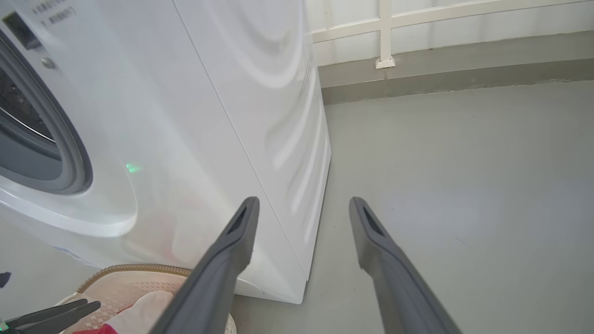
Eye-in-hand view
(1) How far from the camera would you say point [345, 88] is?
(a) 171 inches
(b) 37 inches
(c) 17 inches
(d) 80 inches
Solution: b
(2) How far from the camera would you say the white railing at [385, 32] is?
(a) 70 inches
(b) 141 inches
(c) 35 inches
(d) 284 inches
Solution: c
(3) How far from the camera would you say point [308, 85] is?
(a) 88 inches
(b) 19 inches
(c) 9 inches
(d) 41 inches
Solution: b
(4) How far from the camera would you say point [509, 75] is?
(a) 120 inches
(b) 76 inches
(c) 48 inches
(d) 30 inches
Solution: d
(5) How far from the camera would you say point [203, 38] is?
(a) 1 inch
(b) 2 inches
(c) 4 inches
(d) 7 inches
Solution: d
